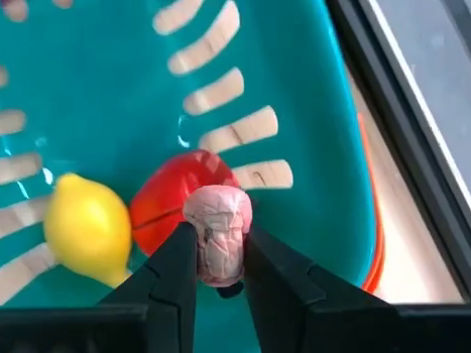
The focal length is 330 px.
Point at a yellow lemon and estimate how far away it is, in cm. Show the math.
Pixel: (88, 227)
Endpoints: (46, 213), (130, 244)
Apparent span = sqrt((130 - 46)^2 + (244 - 213)^2) = 90 px
True span ≈ 4.5 cm
Depth = focal length * true span / apparent span = 330 * 4.5 / 90 = 16.5 cm
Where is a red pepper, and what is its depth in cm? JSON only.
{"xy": [195, 169], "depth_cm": 16.8}
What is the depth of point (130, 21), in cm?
19.8
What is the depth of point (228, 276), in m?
0.096
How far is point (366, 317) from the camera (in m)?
0.041
